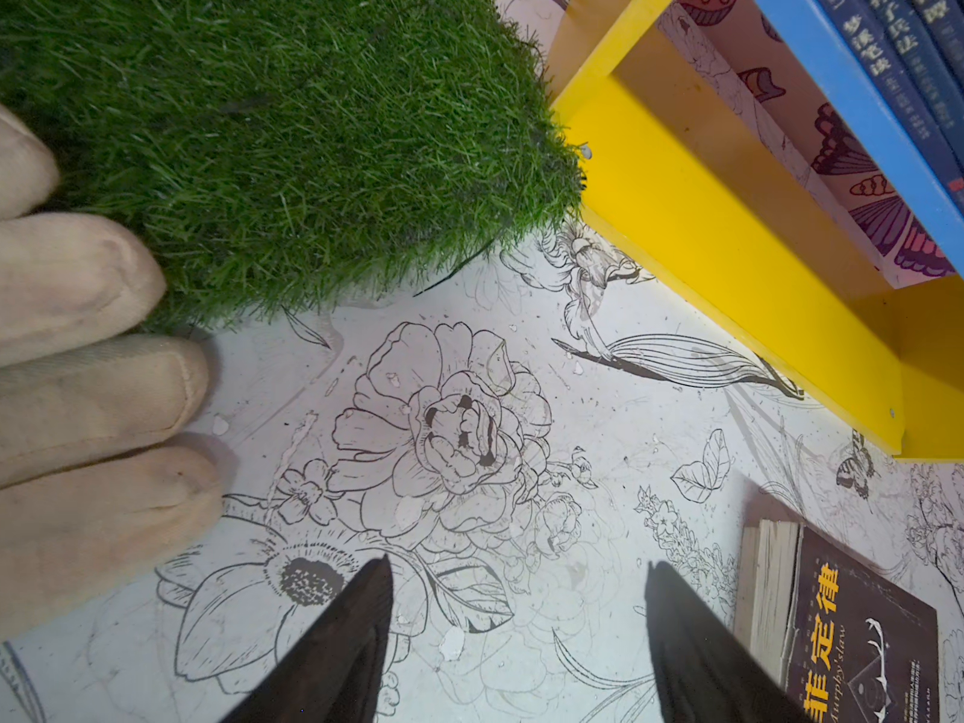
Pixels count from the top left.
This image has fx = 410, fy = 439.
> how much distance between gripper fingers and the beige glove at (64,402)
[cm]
Straight-line range from the fingertips to the beige glove at (64,402): 14.1 cm.
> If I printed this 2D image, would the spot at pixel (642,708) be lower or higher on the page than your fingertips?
The spot at pixel (642,708) is lower in the 2D image.
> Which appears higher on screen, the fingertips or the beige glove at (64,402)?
The beige glove at (64,402) is higher in the photo.
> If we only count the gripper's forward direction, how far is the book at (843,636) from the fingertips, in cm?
Depth-wise, along the approach, the book at (843,636) lies in front of the fingers by 10.0 cm.
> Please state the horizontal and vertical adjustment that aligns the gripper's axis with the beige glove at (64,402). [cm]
Aligning the claw with the beige glove at (64,402) in the gripper's frame takes 13.3 cm left and 2.1 cm up.
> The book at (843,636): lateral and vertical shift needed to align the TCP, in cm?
You point straight at the book at (843,636) after moving 22.2 cm right and 19.4 cm down.
